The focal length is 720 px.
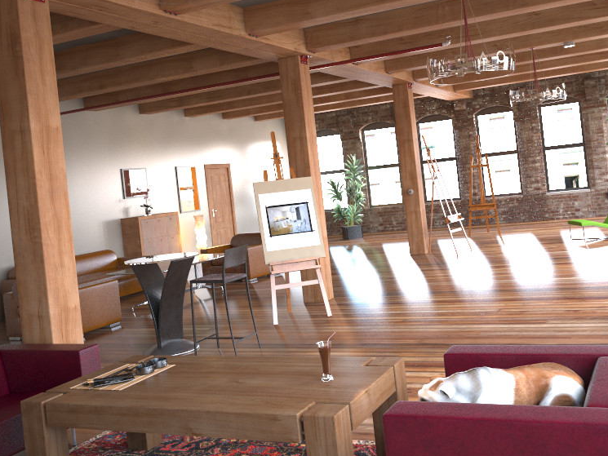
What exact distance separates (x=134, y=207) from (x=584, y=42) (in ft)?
27.2

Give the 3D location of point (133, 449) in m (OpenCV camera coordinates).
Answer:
(-1.02, 1.32, 4.43)

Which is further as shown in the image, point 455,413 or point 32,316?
point 32,316

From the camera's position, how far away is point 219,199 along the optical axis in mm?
15925

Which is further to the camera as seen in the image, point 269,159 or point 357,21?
point 269,159

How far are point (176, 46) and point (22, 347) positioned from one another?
407 centimetres

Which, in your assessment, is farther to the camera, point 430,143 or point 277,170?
point 430,143

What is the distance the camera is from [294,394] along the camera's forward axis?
3334mm

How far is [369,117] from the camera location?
59.7 feet

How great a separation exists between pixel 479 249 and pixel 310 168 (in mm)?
5098

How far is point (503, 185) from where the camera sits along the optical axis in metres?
17.1

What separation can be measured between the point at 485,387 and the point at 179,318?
4.68m

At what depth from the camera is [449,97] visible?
1622cm

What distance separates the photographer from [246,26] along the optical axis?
24.5ft

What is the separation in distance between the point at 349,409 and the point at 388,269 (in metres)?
8.39

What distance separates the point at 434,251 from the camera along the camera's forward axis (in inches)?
521

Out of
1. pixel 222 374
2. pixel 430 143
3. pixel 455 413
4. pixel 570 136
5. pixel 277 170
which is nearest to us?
pixel 455 413

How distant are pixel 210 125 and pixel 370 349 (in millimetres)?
10303

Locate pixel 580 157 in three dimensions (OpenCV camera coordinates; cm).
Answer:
(629, -160, 1630)

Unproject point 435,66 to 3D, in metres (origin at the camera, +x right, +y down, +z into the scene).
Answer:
(1.19, -1.46, 6.45)

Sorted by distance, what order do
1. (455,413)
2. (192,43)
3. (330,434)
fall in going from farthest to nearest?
(192,43)
(330,434)
(455,413)

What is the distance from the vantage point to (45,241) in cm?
503

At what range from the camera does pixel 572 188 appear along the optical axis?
54.0 feet
